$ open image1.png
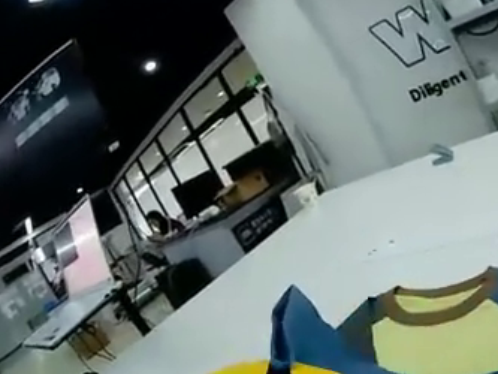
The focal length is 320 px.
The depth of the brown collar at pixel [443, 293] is 28.1 cm.
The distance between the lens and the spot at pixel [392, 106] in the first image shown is 246.6 cm.
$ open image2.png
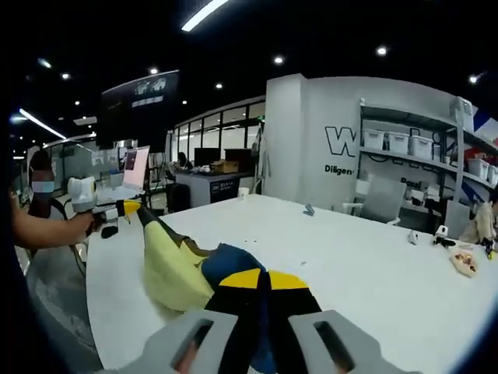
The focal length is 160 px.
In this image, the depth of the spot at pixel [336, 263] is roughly 45.6 cm.
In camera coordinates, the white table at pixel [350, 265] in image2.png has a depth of 44.1 cm.
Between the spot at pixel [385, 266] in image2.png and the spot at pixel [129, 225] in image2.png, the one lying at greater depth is the spot at pixel [129, 225] in image2.png.
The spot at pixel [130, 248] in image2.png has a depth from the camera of 44.5 cm.
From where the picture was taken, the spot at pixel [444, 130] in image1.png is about 223.5 cm away.
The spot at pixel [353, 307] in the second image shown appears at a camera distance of 27.5 cm.
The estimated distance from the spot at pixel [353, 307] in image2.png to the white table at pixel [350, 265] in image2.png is 18.6 cm.
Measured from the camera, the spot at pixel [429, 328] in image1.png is 24.6 cm away.
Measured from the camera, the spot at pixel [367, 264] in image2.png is 43.0 cm away.
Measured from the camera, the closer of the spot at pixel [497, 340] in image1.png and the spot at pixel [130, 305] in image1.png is the spot at pixel [497, 340] in image1.png.
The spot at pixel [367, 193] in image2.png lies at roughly 158.4 cm from the camera.
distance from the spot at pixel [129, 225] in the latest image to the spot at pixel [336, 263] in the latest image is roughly 89.9 cm
